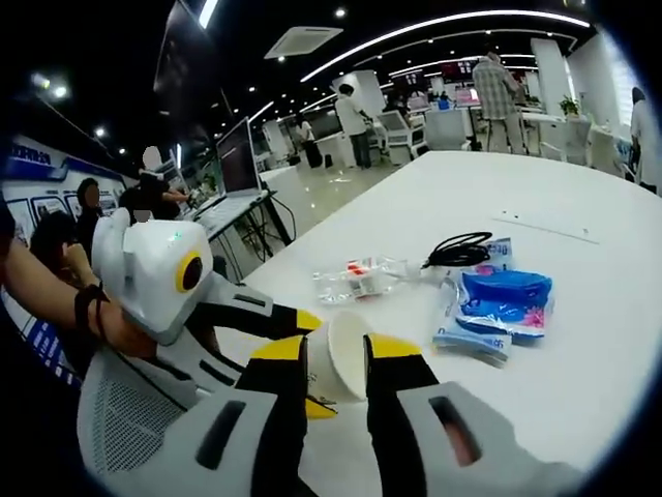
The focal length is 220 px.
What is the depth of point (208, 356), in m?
0.114
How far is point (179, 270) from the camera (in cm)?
9.8
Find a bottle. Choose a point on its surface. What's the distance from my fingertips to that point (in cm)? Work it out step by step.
Where the fingertips would meet: pixel (352, 334), depth ~ 12.8 cm
Bottle: pixel (370, 276), depth ~ 31.8 cm
Forward = object depth - fingertip depth = 31.8 - 12.8 = 19.0 cm
Right of the fingertips ~ 4.2 cm
Down from the fingertips ~ -0.8 cm
Total distance = sqrt(forward**2 + right**2 + down**2) = sqrt(19.0**2 + 4.2**2 + (-0.8)**2) = 19.5 cm
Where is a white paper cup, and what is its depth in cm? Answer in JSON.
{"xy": [336, 351], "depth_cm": 12.0}
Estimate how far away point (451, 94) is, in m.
2.223
